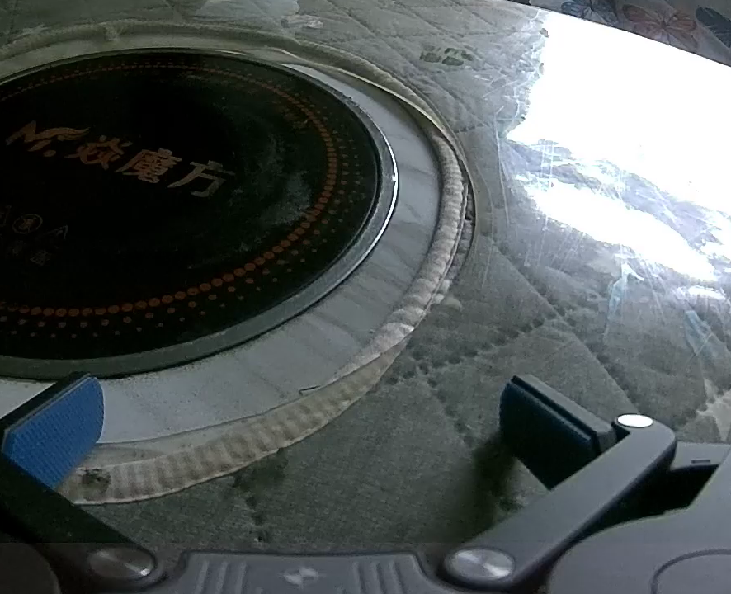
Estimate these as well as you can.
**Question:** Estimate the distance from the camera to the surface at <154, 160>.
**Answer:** 229 millimetres

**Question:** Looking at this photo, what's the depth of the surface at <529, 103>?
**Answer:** 300 millimetres

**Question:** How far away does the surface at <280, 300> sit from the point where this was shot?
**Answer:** 180 millimetres

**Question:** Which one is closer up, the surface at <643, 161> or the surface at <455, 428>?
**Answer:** the surface at <455, 428>

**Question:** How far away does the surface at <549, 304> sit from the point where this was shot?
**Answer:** 189 millimetres

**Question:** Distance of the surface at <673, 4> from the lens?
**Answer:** 1413 millimetres

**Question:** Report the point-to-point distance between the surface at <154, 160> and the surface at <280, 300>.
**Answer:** 94 millimetres

